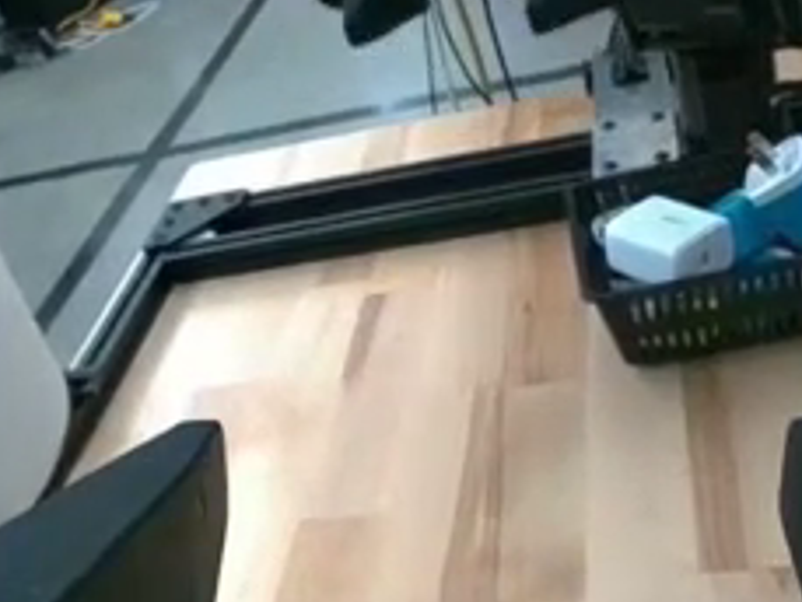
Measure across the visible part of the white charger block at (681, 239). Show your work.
Physical size ≈ 5.6 cm
Endpoints: (604, 239), (730, 239)
Size in pixels = 730 − 604 = 126 px
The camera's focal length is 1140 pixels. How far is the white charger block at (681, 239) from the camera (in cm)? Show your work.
Distance from the camera = focal length × physical size ÷ size in pixels = 1140 × 5.6 ÷ 126 = 50.7 cm
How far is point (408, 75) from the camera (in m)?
3.343
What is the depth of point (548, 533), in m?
0.467
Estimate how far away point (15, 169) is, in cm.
360.4
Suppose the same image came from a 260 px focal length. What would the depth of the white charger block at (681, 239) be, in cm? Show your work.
Distance from the camera = focal length × physical size ÷ size in pixels = 260 × 5.6 ÷ 126 = 11.6 cm
